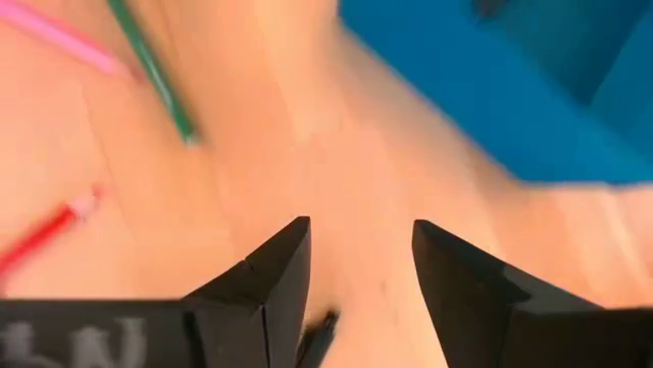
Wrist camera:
Question: how far the green stick at pixel [153, 71] from the spot at [533, 135]
In centimeters, please. No need to be exact. Don't use digits.
Answer: Nineteen centimetres.

Question: Which is closest to the camera between the spot at [533, 135] and the spot at [42, 290]?
Answer: The spot at [42, 290].

Question: How long would a straight line from the spot at [259, 254] to the spot at [129, 264] be in centimeters? No need to be exact. Don't use digits.
Answer: Ten centimetres.

Question: Find out if the green stick at pixel [153, 71] is farther than 29 centimetres from the camera
Answer: No.

Question: Find the distance between the spot at [264, 332] and the camera. In centimeters, please. No need to be exact. Don't use digits.
Answer: Six centimetres.

Question: I'd like to know the distance between the spot at [509, 290] and the spot at [264, 332]. In centimeters, please. No need to be exact. Don't use digits.
Answer: Five centimetres.

Question: Tell me how far into the scene the spot at [487, 189] sits, measured from the camera. In centimeters, please. No need to be exact. Don't use digits.
Answer: Nineteen centimetres.

